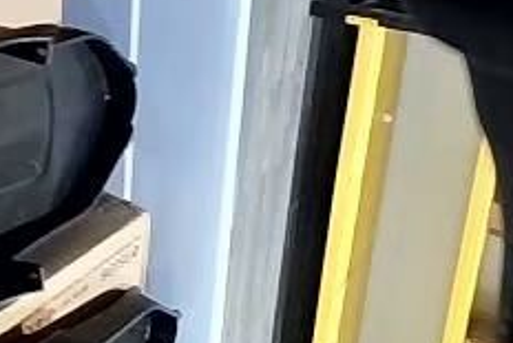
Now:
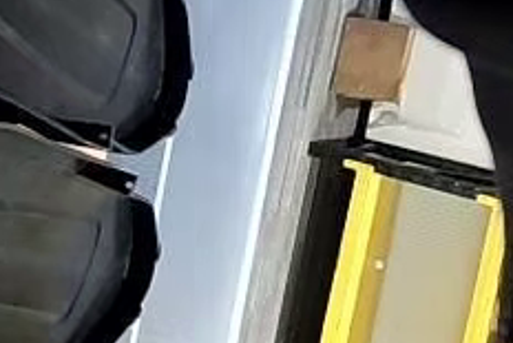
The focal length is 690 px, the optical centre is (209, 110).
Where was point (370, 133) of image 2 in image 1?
out of view
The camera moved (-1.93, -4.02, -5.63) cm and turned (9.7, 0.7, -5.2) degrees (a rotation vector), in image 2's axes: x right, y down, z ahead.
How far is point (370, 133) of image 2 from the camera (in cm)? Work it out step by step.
In image 1: out of view, so can't triangulate
Estimated depth ≈ 135.4 cm
